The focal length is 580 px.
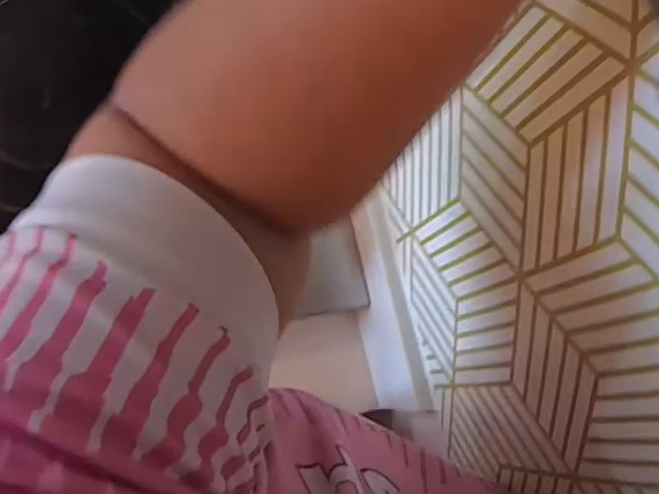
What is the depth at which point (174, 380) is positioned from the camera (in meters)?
0.146

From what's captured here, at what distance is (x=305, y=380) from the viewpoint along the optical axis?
497mm

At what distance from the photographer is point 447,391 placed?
394mm

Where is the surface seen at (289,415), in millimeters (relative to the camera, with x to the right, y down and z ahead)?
(-22, 85, 280)

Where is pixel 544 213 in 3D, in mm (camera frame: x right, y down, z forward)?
(99, -14, 254)

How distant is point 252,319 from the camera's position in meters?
0.184

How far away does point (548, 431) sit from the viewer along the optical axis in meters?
0.279

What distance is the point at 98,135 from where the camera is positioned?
0.643 feet

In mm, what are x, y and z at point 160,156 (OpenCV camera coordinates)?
(-58, -29, 189)

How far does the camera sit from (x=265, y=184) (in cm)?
17.4

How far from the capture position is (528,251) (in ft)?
0.893

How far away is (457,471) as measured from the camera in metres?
0.304
